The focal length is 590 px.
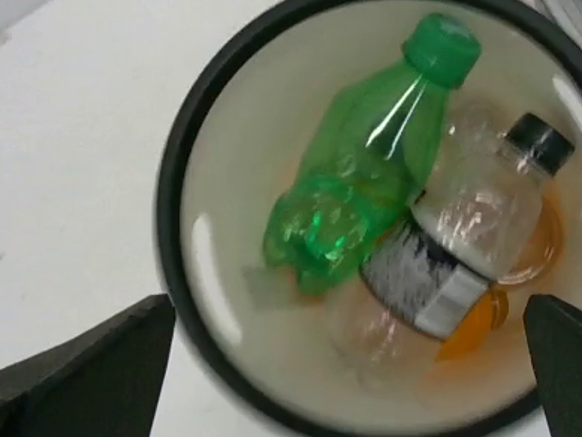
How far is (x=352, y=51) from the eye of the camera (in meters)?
0.274

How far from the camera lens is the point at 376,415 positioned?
24.1 centimetres

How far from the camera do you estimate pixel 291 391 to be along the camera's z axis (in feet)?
0.821

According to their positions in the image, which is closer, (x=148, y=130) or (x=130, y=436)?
(x=130, y=436)

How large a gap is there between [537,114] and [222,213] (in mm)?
156

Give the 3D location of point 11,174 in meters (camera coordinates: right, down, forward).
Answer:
(-0.268, -0.043, 0.597)

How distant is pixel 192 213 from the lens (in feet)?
0.902

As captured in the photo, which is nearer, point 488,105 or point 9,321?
point 488,105

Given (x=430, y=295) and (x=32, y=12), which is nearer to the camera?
(x=430, y=295)

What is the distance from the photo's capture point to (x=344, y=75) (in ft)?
0.947

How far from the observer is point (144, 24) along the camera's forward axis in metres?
0.569

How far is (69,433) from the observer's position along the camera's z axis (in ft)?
0.331

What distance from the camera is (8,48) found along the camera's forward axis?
615 mm

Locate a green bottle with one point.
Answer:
[355, 174]

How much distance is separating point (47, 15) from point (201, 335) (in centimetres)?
47.6

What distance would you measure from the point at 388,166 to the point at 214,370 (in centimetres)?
12.5

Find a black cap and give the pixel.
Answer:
(540,142)

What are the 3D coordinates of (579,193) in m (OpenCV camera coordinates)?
(0.131, -0.011, 0.254)

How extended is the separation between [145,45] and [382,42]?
35.6cm
